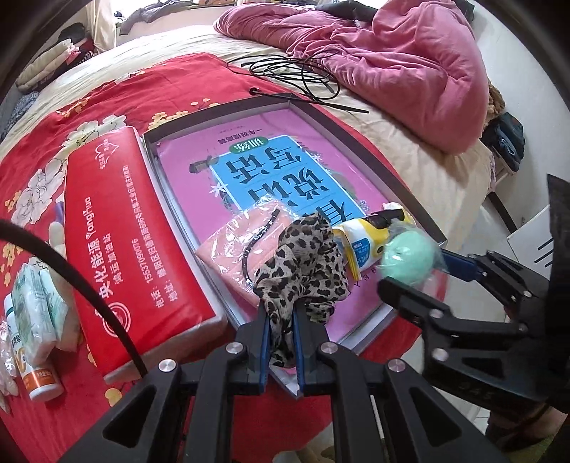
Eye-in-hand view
Q: Point to a shallow grey box, then give the depth in inches.
A: (348, 144), 10.0 inches
Q: please estimate depth for the spot at pixel (280, 357)
Use inches. Tell me briefly.
A: Roughly 4.0 inches from the viewpoint.
Q: At which pixel can you see a leopard-print cloth, and how far away, in inches?
A: (302, 264), 4.9 inches
Q: Need depth of the spot at pixel (375, 372) from the camera. Use inches. Tell me briefly.
A: 2.6 inches or so.
